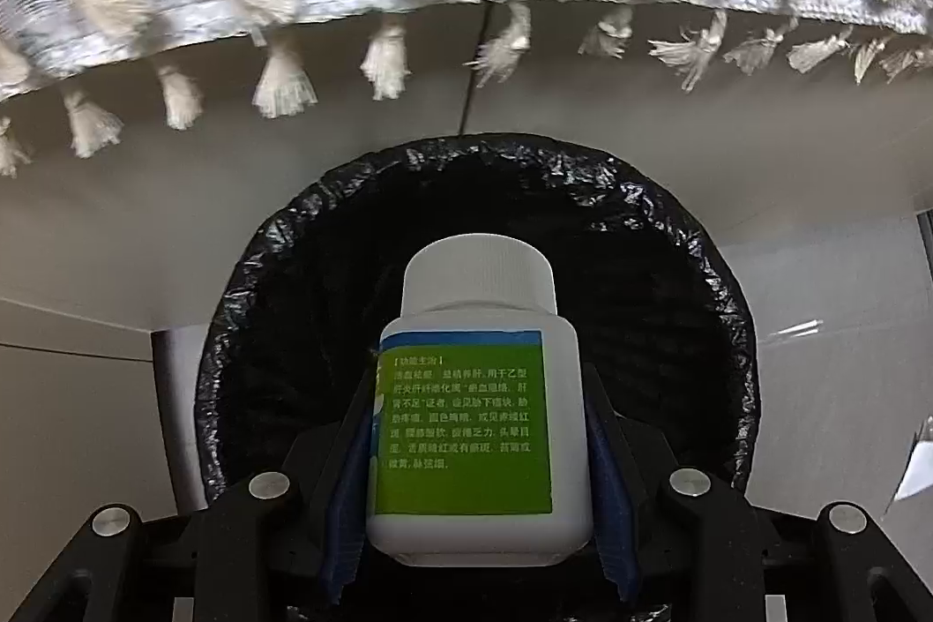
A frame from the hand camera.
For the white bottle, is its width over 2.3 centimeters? yep
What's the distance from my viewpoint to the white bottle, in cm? 8.8 centimeters.
